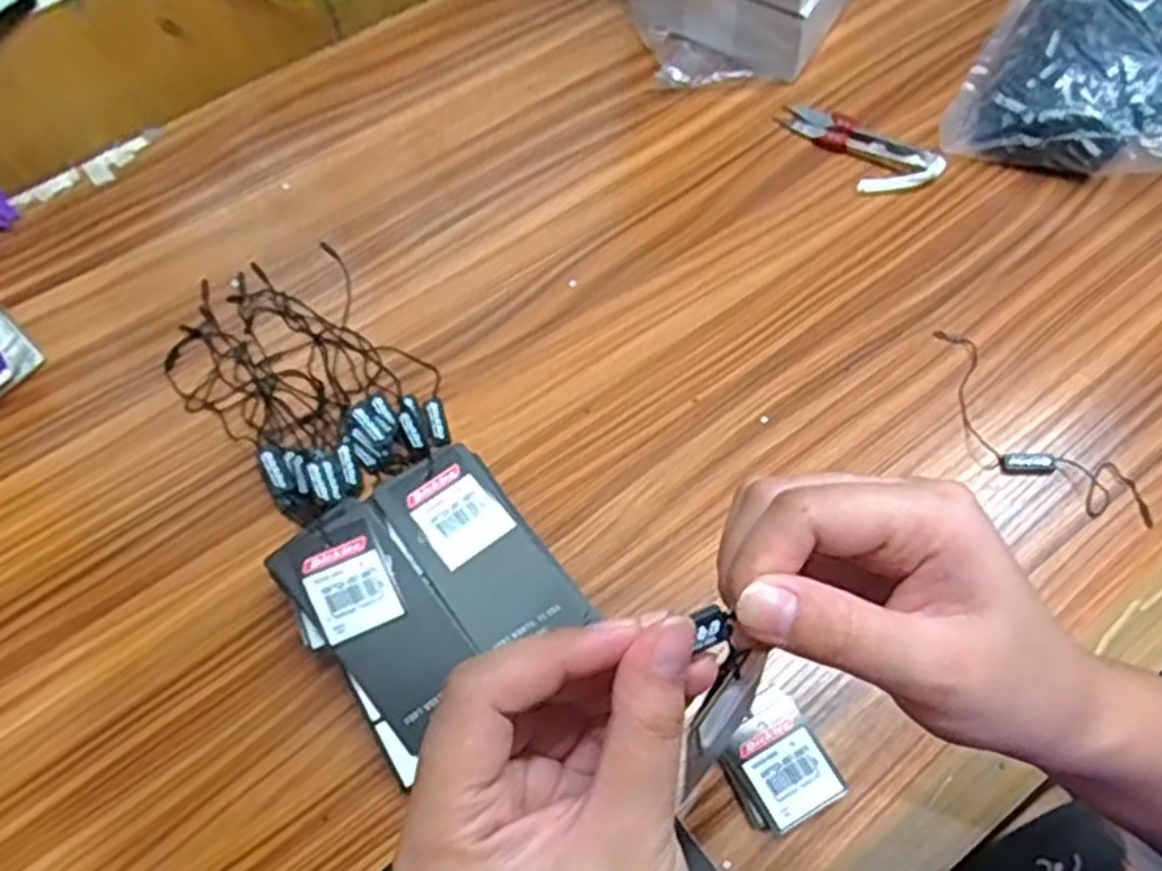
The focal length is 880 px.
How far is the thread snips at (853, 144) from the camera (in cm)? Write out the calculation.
Edges: (780, 118), (939, 178)
Real size ~ 10.5 cm
Apparent size = sqrt((939 - 780)**2 + (178 - 118)**2) = 170 px
Distance from the camera = focal length * real size / apparent size = 880 * 10.5 / 170 = 54.4 cm
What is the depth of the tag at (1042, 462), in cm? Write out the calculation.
Edges: (932, 334), (1154, 524)
Real size ~ 15.8 cm
Apparent size = sqrt((1154 - 932)**2 + (524 - 334)**2) = 292 px
Distance from the camera = focal length * real size / apparent size = 880 * 15.8 / 292 = 47.6 cm
